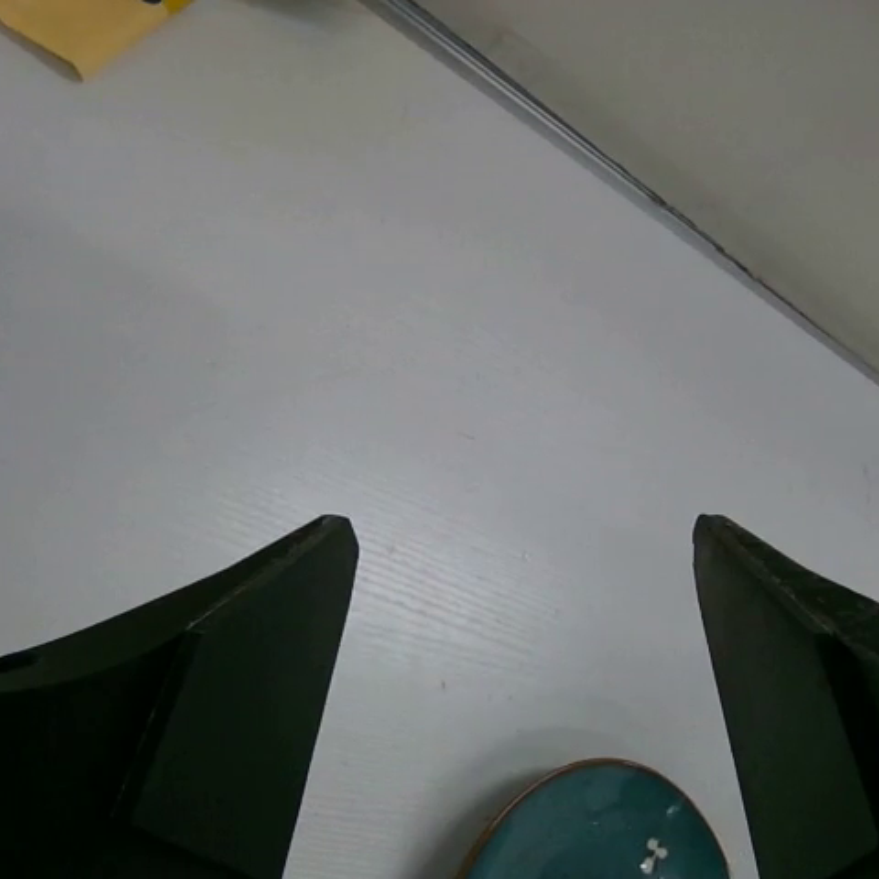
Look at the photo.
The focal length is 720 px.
the plate near <601, 819> approach depth from the fingertips (mm): 9
the plate near <601, 819> left-right relation to gripper: right
